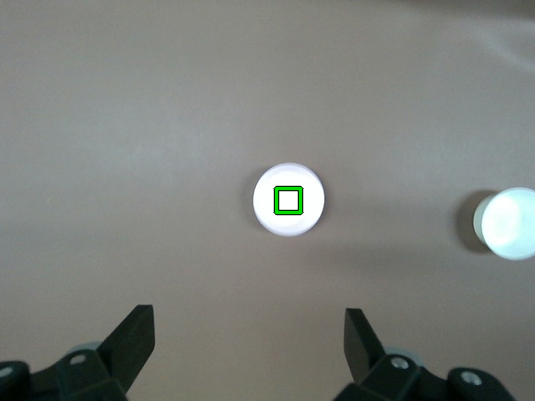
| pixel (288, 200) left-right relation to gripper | right |
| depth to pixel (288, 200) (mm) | 579 |
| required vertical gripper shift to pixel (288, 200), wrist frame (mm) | 33 up |
